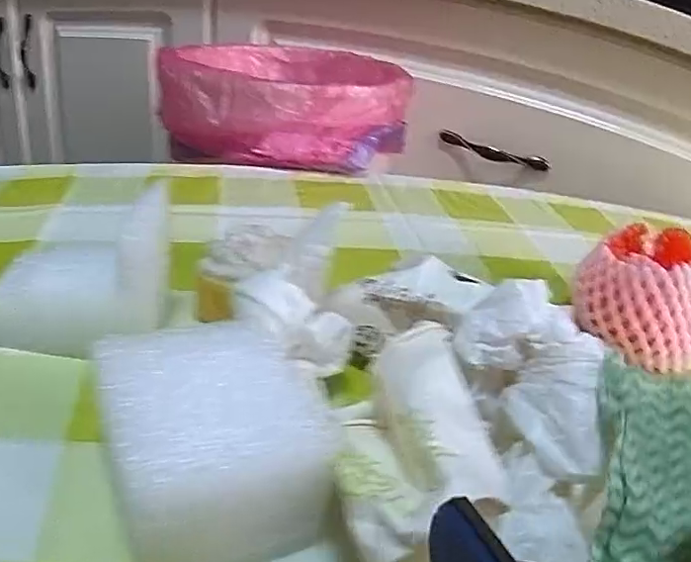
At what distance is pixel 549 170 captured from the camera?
0.65m

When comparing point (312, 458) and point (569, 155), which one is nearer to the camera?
point (312, 458)

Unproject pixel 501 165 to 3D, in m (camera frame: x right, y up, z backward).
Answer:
(0.181, 0.130, -0.673)

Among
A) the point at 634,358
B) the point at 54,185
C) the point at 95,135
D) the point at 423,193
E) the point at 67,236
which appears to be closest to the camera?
the point at 634,358

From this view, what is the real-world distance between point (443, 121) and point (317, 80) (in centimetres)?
14.9

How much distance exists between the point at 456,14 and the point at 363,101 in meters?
0.21

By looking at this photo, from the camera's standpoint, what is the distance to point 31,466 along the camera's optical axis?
7.68 inches

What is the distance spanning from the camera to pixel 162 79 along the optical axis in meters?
0.50

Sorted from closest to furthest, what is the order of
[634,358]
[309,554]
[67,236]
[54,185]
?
1. [309,554]
2. [634,358]
3. [67,236]
4. [54,185]

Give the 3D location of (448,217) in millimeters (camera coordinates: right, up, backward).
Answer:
(78, 47, -451)

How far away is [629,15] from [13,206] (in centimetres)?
58.5

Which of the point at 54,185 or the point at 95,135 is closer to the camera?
the point at 54,185

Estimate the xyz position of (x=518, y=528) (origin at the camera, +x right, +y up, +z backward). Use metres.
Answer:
(0.056, -0.072, -0.169)

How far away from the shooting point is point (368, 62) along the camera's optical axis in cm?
63.6

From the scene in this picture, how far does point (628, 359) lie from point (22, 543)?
30.0 centimetres

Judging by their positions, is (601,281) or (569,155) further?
(569,155)

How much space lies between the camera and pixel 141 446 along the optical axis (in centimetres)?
15.4

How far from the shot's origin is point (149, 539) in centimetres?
15.0

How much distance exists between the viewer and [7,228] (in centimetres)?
35.7

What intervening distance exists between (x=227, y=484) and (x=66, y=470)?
0.265ft

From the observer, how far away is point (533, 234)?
449mm

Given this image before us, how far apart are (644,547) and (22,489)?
0.690 feet

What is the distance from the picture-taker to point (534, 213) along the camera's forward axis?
49.1 centimetres
